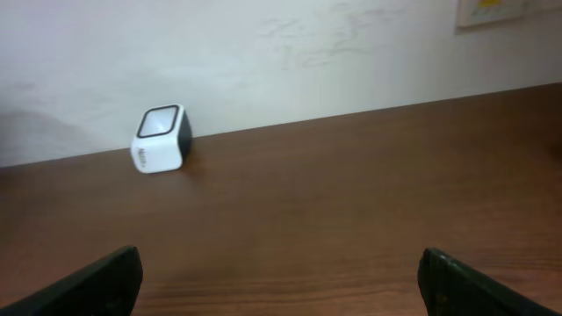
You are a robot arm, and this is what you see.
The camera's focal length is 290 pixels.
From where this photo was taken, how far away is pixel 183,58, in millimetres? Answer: 564 millimetres
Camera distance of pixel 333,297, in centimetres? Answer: 26.0 centimetres
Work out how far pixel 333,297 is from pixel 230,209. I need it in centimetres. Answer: 18.9 centimetres
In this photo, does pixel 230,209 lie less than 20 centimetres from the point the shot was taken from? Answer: No
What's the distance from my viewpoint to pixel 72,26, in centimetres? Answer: 53.7 centimetres
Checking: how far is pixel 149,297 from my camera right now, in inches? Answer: 11.6 inches
